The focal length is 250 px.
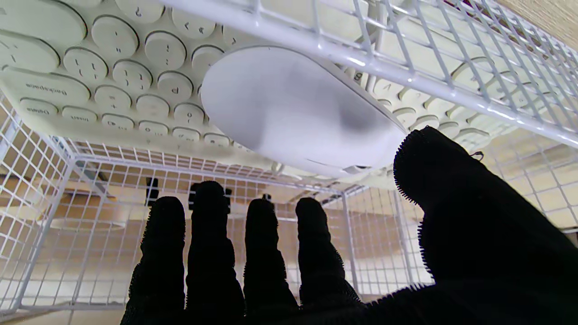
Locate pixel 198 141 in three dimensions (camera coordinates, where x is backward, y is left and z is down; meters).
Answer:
(-0.171, 0.058, -0.016)

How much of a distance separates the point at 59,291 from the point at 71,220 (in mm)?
105

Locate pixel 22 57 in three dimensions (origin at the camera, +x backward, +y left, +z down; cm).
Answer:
(-11.5, 12.3, -5.1)

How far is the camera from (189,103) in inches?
5.53

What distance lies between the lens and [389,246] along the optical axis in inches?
22.38

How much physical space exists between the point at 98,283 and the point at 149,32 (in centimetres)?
42.3

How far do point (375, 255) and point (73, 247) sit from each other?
56.4 cm

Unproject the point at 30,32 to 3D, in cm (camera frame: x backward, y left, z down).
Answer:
(-10.5, 11.0, -5.7)

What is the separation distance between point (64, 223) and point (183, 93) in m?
0.407

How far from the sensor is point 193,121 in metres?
0.153

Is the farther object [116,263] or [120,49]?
[116,263]

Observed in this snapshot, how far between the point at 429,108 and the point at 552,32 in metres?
0.090

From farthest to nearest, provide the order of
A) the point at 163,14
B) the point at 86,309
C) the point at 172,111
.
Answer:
the point at 86,309, the point at 172,111, the point at 163,14

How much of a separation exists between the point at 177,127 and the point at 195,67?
1.97 inches

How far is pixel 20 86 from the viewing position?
13.1 centimetres

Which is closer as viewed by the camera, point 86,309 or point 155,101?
point 155,101

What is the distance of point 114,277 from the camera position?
381 mm

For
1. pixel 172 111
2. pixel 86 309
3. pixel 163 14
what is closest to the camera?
pixel 163 14

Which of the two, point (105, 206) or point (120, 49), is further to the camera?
point (105, 206)

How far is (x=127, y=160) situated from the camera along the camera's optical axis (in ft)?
0.834

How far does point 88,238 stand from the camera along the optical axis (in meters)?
0.393

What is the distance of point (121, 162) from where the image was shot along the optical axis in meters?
0.255

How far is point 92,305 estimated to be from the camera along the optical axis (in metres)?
0.345
